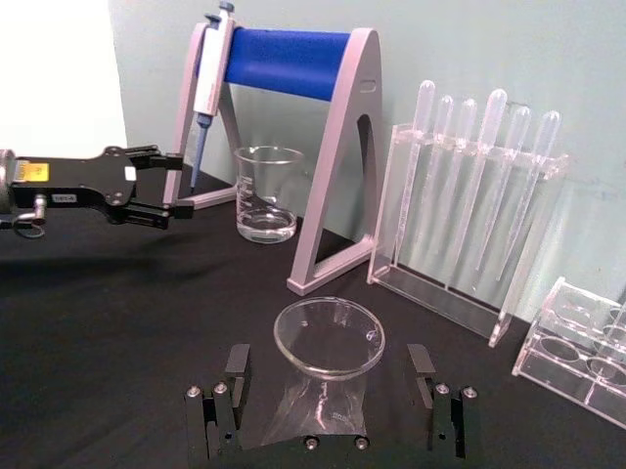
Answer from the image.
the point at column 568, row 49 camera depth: 33 cm
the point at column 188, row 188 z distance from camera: 70 cm
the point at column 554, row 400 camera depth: 32 cm
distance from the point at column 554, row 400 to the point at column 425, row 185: 24 cm
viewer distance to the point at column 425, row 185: 45 cm
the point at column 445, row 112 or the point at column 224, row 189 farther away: the point at column 224, row 189
